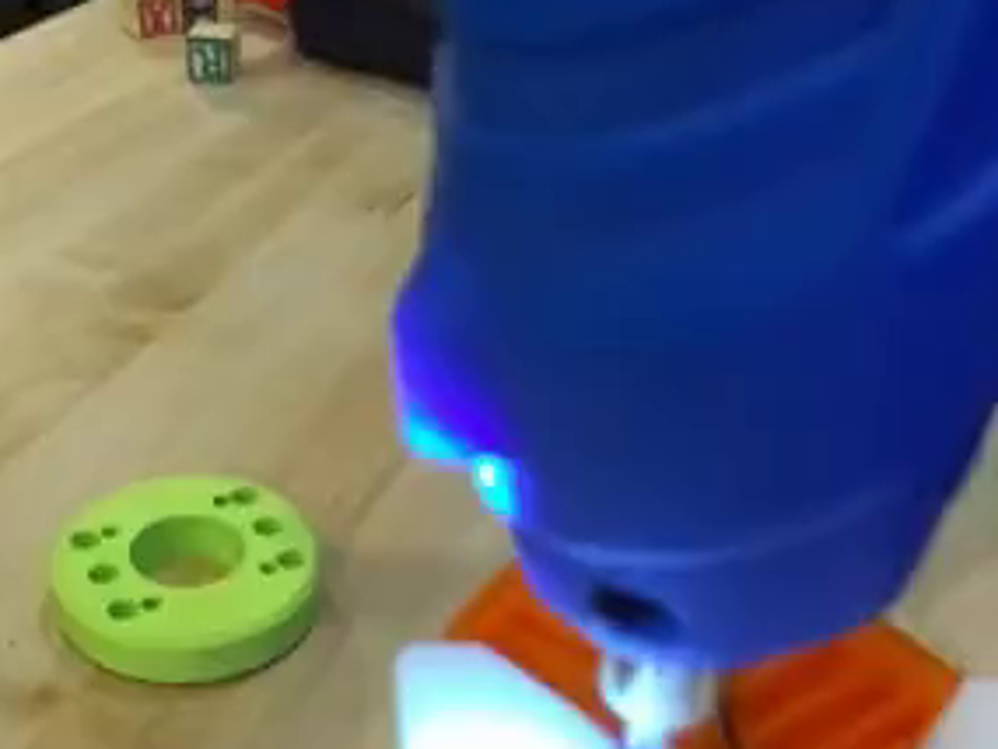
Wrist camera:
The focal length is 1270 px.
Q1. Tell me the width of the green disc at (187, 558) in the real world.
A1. Best guess: 8.3 centimeters.

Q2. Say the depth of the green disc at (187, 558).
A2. About 43.4 centimeters from the camera.

